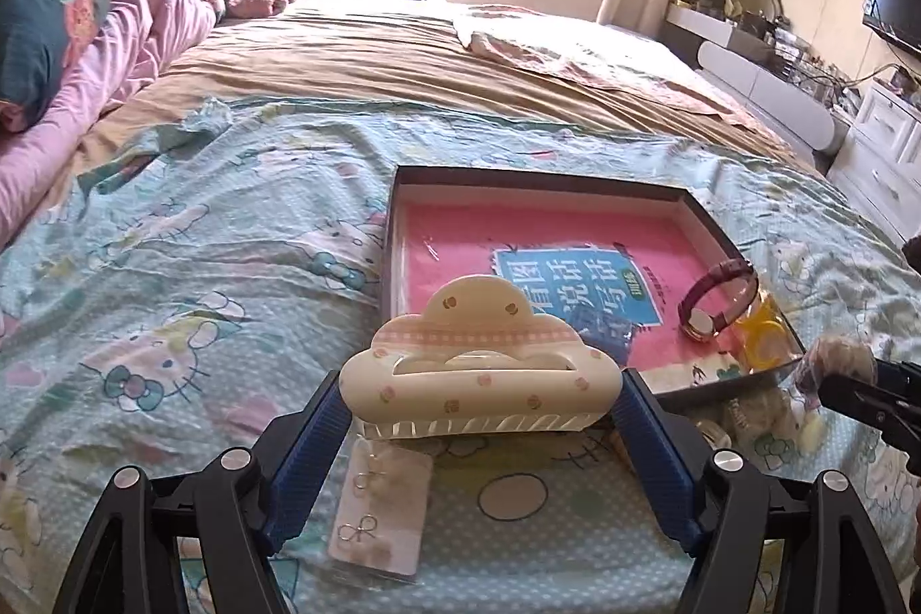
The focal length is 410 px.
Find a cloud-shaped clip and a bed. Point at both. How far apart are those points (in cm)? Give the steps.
Cloud-shaped clip: pixel (479, 370), depth ≈ 10.2 cm
Bed: pixel (145, 316), depth ≈ 22.7 cm
Difference in the image plane ≈ 24.2 cm
Depth difference = 22.7 − 10.2 = 12.5 cm
Straight-line distance = √(difference in the image plane² + depth difference²) = √(24.2² + 12.5²) = 27.2 cm
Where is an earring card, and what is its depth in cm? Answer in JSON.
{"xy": [384, 507], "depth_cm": 16.5}
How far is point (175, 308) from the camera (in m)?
0.238
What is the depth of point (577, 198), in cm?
38.8
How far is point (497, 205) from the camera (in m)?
0.378
